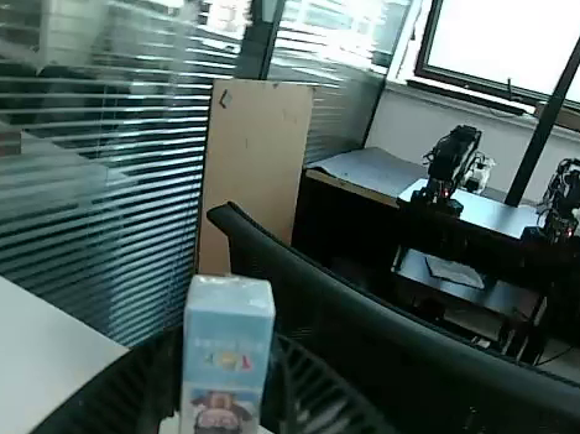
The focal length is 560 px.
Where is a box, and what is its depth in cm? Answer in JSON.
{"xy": [230, 310], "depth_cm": 11.9}
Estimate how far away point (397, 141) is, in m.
2.018
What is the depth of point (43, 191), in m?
0.895
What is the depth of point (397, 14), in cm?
179.1
